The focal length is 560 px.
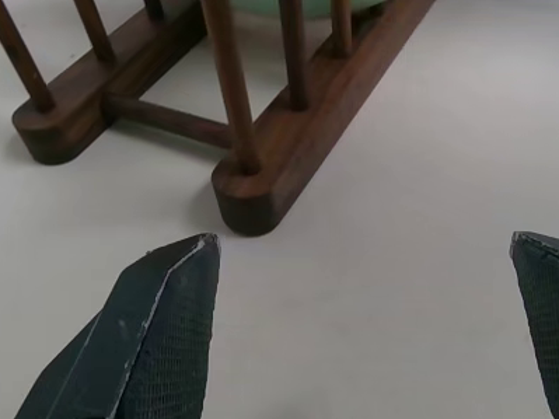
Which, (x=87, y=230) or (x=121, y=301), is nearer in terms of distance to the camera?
(x=121, y=301)

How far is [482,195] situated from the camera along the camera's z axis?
7.46 inches

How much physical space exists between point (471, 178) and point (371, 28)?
0.086 m

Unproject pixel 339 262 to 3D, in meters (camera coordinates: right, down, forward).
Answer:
(0.019, 0.017, 0.177)

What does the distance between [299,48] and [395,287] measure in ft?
0.296

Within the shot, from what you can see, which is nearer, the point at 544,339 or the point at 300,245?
the point at 544,339

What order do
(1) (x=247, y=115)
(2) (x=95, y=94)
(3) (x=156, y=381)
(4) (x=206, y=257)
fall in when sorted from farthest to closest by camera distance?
(2) (x=95, y=94)
(1) (x=247, y=115)
(4) (x=206, y=257)
(3) (x=156, y=381)

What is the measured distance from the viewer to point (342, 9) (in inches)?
8.62

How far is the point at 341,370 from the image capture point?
14.9 centimetres

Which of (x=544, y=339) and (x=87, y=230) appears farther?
(x=87, y=230)

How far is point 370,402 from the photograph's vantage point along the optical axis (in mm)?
141

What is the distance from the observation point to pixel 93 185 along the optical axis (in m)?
0.217

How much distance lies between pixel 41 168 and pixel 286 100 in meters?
0.102

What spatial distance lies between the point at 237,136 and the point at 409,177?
0.065 metres

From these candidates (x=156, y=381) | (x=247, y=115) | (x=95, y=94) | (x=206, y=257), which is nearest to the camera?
(x=156, y=381)

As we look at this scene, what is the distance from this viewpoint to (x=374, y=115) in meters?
0.225

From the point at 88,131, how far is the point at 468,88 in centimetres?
16.0

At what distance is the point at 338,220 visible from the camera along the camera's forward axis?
0.190 metres

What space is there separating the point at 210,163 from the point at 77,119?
0.193ft

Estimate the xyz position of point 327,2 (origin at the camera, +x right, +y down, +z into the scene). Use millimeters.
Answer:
(21, -90, 238)

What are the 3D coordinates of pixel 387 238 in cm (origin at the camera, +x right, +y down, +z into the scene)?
(3.6, 1.0, 18.2)

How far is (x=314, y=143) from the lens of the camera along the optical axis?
20.2 centimetres

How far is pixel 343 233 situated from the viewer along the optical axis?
186mm
